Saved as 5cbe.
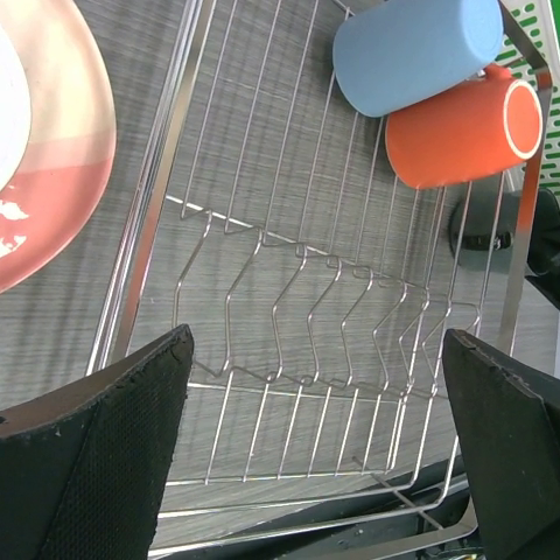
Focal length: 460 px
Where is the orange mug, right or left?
right
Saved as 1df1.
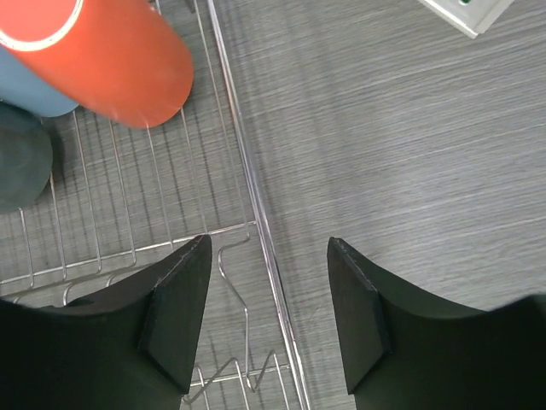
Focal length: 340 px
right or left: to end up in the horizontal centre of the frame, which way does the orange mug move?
right
